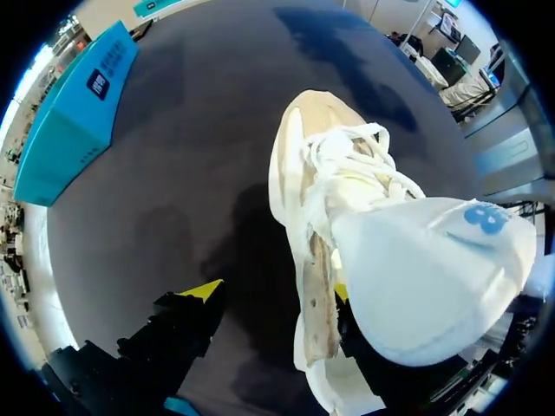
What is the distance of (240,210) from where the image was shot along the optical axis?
176 mm

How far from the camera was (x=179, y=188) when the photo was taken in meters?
0.178

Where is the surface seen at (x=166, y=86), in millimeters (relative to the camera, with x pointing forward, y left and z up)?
(199, 171, 199)

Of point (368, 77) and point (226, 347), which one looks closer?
point (226, 347)

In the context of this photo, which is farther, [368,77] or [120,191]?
[368,77]

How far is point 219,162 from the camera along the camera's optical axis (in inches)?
7.16

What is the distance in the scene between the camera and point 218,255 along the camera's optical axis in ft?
0.557

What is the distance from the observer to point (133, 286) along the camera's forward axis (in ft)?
0.527

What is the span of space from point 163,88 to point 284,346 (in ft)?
1.270

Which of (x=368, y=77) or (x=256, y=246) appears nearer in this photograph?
(x=256, y=246)

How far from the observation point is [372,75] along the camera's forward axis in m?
0.207

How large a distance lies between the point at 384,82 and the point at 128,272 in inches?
18.24

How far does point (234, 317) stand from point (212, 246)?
0.077 meters

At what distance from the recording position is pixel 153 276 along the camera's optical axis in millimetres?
164

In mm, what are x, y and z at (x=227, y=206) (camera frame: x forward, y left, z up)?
(176, 47, 5)

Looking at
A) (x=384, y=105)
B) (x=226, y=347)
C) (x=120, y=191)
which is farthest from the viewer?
(x=384, y=105)

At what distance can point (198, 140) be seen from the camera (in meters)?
0.185

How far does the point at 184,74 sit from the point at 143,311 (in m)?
0.346

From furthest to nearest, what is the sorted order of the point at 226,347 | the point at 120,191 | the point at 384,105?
the point at 384,105
the point at 120,191
the point at 226,347

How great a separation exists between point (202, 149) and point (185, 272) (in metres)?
0.134

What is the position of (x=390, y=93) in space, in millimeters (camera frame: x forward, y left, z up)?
(202, -182, 189)

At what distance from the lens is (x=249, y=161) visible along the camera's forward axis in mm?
182

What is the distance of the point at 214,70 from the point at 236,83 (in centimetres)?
5.5
